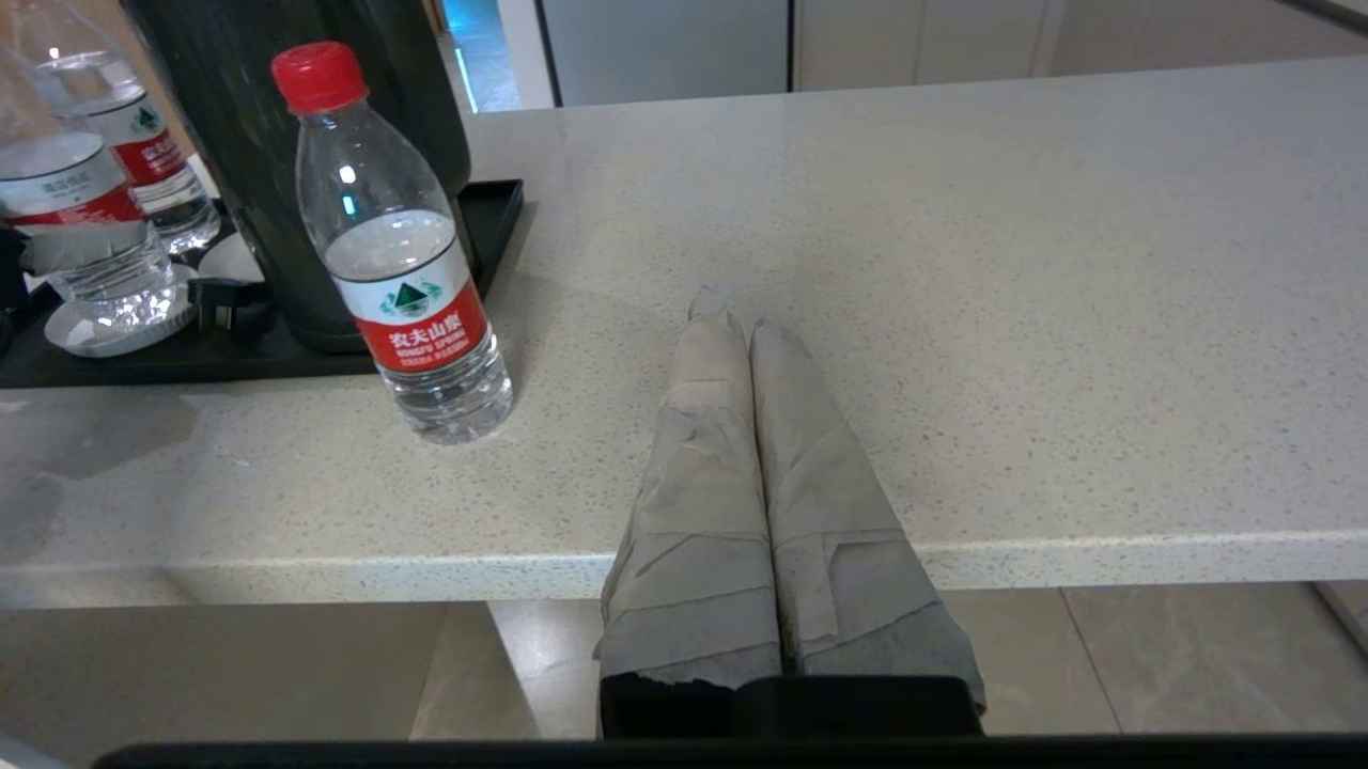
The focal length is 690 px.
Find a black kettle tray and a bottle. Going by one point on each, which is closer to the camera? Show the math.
Black kettle tray: pixel (197, 356), depth ≈ 46.7 cm
Bottle: pixel (368, 190), depth ≈ 29.1 cm
Compare the depths: 29.1 < 46.7
Answer: bottle
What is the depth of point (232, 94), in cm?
34.5
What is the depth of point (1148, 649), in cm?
112.2
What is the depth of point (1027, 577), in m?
0.322
